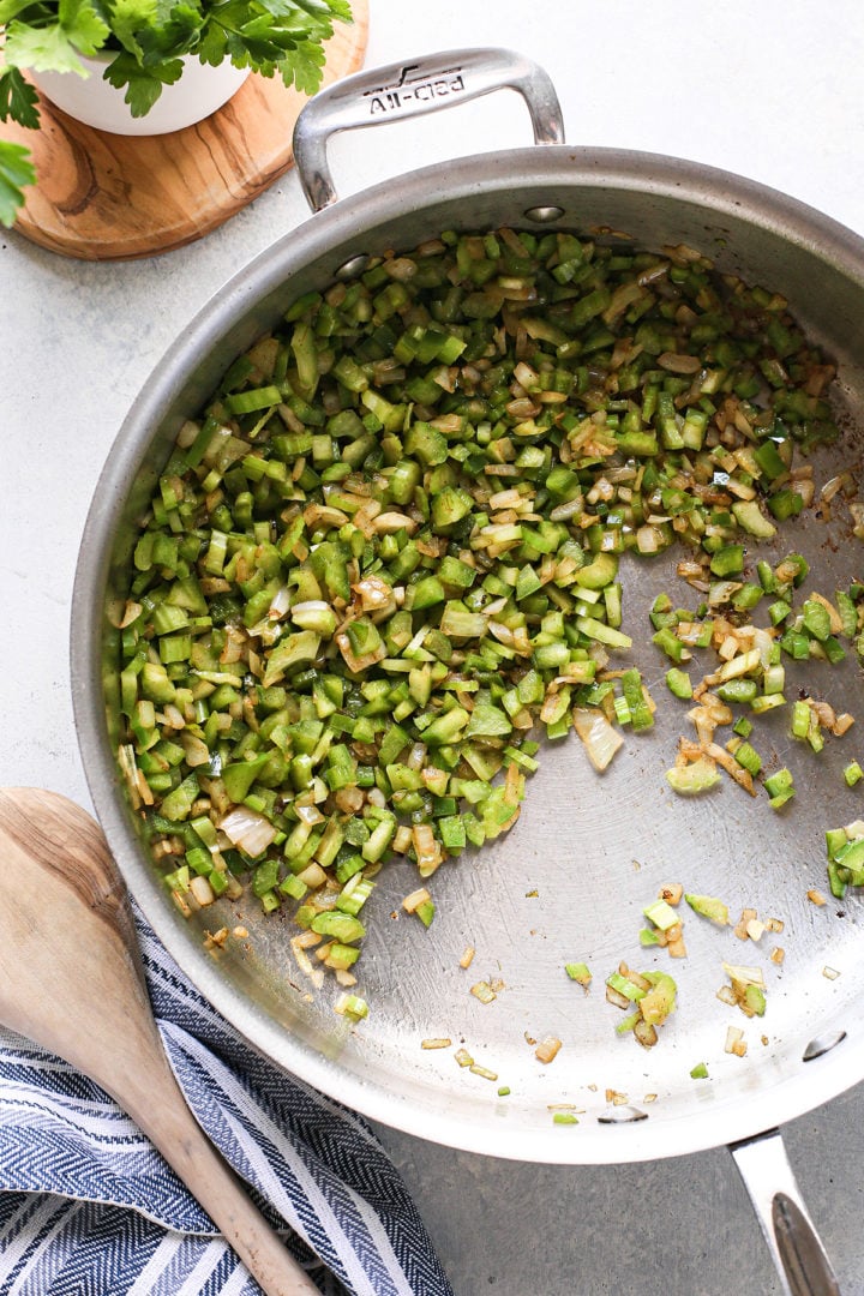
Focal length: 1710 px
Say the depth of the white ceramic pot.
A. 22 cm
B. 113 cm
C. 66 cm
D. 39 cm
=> C
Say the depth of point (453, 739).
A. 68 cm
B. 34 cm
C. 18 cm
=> A
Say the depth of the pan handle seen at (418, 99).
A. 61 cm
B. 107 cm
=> A
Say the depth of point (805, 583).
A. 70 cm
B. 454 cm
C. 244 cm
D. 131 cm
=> A
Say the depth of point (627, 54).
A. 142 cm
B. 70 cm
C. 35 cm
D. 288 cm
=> B
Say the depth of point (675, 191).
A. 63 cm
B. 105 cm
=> A
